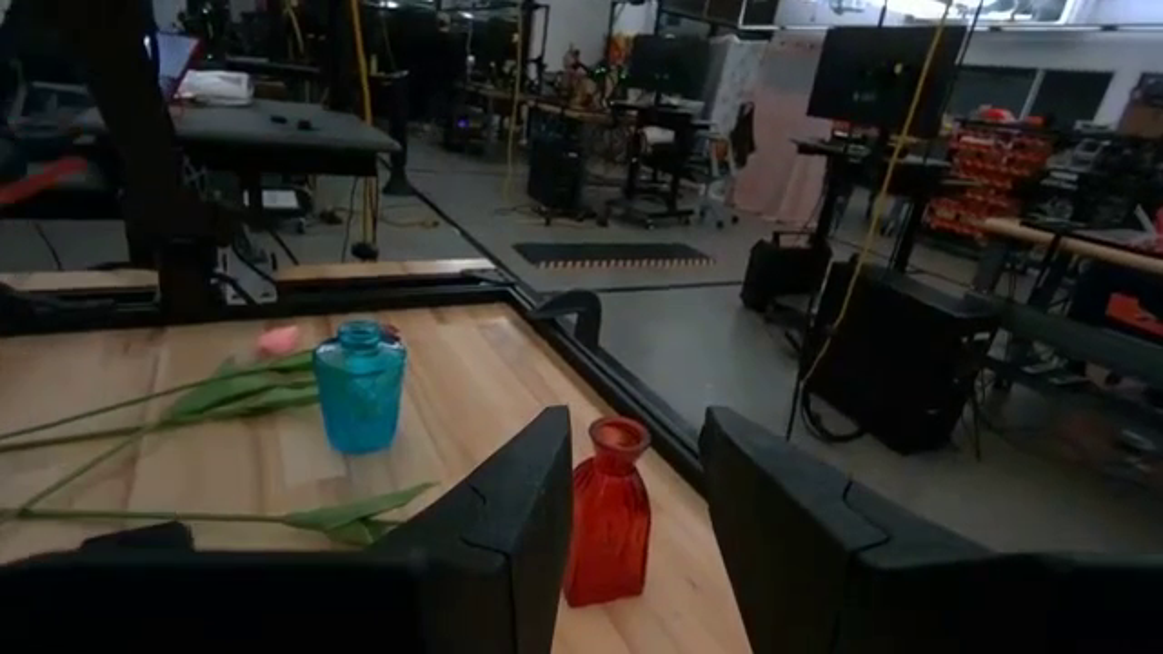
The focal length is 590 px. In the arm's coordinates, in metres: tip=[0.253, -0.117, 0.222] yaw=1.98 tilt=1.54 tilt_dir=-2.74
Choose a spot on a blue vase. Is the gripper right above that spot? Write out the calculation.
Blue vase: pixel (360, 356)
Spot straight below the gripper: below the image
Gap right in the image: about -0.163 m
Gap up in the image: about 0.305 m
Image right, in the arm's axes = (cos(yaw), sin(yaw)) = (cos(1.98), sin(1.98)) = (-0.398, 0.917)
Image up, in the arm's axes = (-sin(yaw), cos(yaw)) = (-0.917, -0.398)
Move = gap right * image right + gap up * image up = -0.163 * (-0.398, 0.917) + 0.305 * (-0.917, -0.398) = (-0.215, -0.271) m
Target = tip + move = (0.253, -0.117) + (-0.215, -0.271) = (0.038, -0.388) m
Distance to move = sqrt((-0.215)^2 + (-0.271)^2) = 0.346 m
Lined up (within 0.02 m)? 0.346 >= 0.02, so no
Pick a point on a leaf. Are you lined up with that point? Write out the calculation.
Leaf: pixel (324, 518)
Spot straight below the gripper: below the image
Gap right in the image: about -0.159 m
Gap up in the image: about 0.218 m
Image right, in the arm's axes = (cos(yaw), sin(yaw)) = (cos(1.98), sin(1.98)) = (-0.398, 0.917)
Image up, in the arm's axes = (-sin(yaw), cos(yaw)) = (-0.917, -0.398)
Move = gap right * image right + gap up * image up = -0.159 * (-0.398, 0.917) + 0.218 * (-0.917, -0.398) = (-0.137, -0.233) m
Target = tip + move = (0.253, -0.117) + (-0.137, -0.233) = (0.116, -0.350) m
Distance to move = sqrt((-0.137)^2 + (-0.233)^2) = 0.270 m
Lined up (within 0.02 m)? 0.270 >= 0.02, so no
